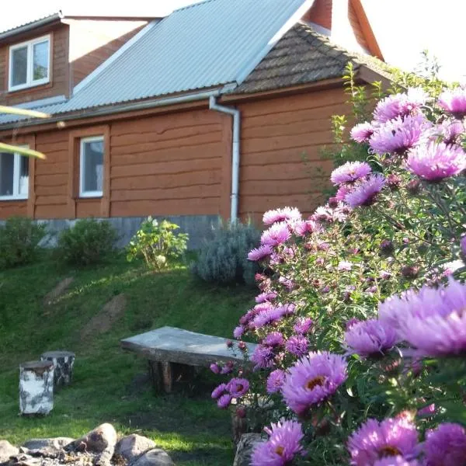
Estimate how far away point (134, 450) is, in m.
4.18
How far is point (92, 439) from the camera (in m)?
4.27
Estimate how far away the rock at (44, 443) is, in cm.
436.7
